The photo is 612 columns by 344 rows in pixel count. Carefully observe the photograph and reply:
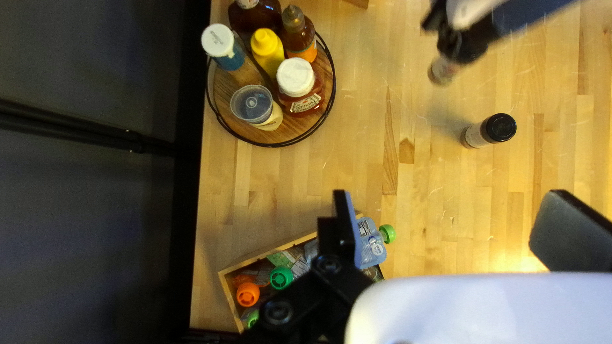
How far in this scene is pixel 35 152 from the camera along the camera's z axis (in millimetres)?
488

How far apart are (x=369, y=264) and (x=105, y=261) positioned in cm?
49.1

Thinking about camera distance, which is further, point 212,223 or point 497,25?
point 212,223

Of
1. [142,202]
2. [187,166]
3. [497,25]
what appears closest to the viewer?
[497,25]

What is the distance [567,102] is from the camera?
0.605 metres

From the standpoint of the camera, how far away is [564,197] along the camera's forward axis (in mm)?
134

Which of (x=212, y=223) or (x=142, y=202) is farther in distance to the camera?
(x=142, y=202)

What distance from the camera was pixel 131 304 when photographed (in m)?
0.712

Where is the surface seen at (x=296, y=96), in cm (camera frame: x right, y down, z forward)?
(-1.1, -12.2, 49.5)

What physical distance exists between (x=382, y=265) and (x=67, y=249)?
0.541 metres

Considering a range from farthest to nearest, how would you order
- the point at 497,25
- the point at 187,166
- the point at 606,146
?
the point at 187,166
the point at 606,146
the point at 497,25

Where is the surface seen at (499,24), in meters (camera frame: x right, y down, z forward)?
(0.229, -0.181, 0.391)

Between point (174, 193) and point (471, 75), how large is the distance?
2.380ft

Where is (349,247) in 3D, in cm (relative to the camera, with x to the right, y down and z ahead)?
(1.5, 2.3, 11.0)

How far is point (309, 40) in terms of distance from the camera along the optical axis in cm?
52.1

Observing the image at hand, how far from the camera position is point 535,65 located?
0.612 meters

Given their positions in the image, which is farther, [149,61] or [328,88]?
[149,61]

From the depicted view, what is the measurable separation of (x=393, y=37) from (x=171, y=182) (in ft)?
2.022

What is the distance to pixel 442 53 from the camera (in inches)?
17.37

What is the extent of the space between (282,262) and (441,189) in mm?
323

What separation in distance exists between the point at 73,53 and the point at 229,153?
0.992 ft

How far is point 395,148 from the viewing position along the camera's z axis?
2.067ft

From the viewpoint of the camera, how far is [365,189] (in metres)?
0.633
